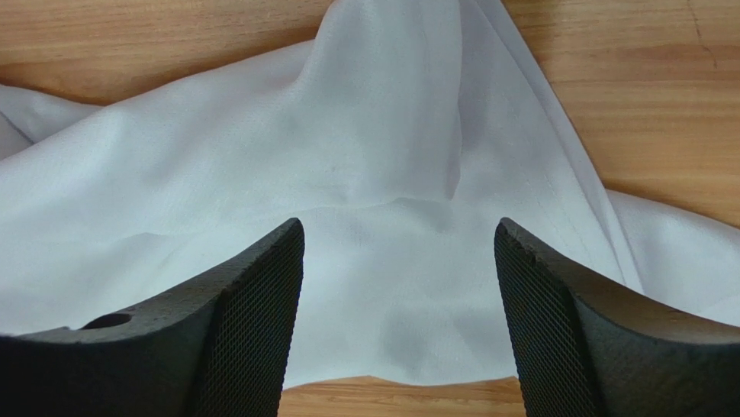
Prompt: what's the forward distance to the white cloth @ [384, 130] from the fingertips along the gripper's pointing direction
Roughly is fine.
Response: ~0.04 m.

